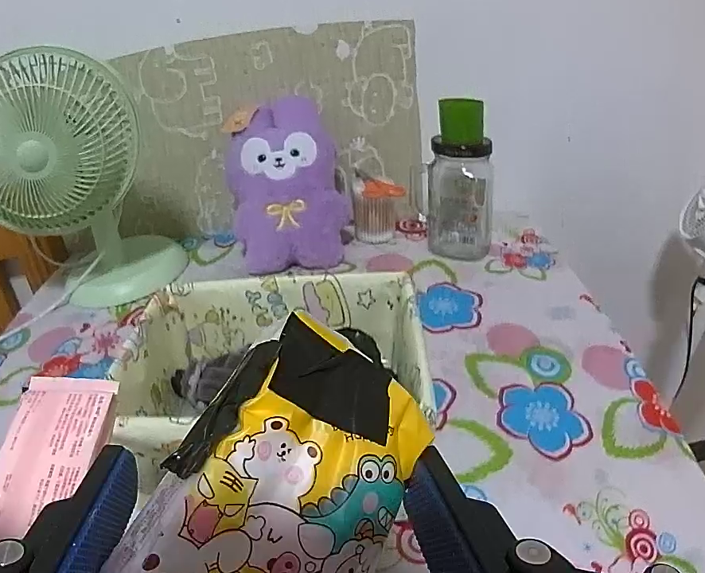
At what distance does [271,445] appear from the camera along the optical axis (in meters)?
0.088

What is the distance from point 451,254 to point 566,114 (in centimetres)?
29.5

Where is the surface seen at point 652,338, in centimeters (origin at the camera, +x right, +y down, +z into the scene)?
(60.5, 8.7, 84.1)

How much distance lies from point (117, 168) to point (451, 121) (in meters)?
0.364

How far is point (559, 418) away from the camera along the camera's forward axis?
0.359 meters

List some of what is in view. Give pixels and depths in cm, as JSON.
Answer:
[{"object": "yellow cartoon-print pack", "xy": [274, 524], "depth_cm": 8.2}]

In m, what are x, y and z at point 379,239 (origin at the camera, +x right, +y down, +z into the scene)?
(0.036, -0.061, 0.643)

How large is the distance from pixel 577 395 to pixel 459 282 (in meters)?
0.203

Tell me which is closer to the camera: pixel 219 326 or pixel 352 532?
pixel 352 532

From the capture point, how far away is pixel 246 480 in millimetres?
83

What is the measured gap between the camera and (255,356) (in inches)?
3.93

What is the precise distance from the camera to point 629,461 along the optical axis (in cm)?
31.3

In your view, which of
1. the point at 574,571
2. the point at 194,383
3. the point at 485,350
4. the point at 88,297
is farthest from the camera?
the point at 88,297

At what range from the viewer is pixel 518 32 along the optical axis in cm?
58.3

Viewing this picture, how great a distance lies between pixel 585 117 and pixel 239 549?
0.739m

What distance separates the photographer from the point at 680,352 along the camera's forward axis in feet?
2.250

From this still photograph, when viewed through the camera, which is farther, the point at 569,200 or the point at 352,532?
the point at 569,200

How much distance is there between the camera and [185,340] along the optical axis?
1.255 ft
